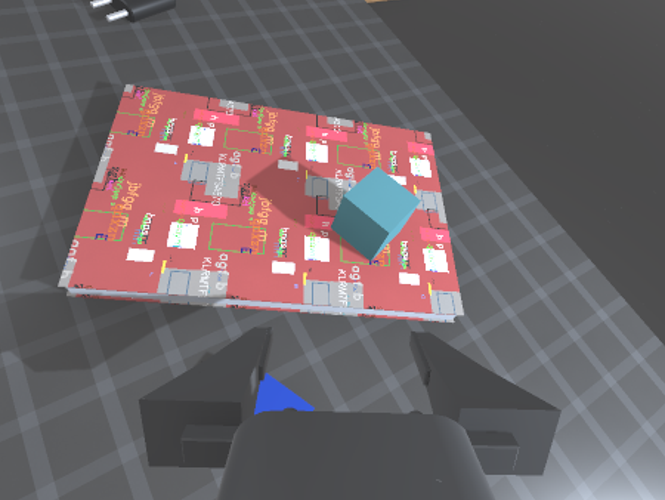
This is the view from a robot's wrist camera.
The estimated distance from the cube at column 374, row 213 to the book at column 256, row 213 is 7.2 cm.
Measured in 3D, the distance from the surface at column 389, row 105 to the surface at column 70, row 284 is 26.6 cm.
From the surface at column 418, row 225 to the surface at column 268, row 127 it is 12.2 cm.
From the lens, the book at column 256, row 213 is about 24.3 cm away.
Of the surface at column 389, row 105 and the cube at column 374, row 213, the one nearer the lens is the cube at column 374, row 213.
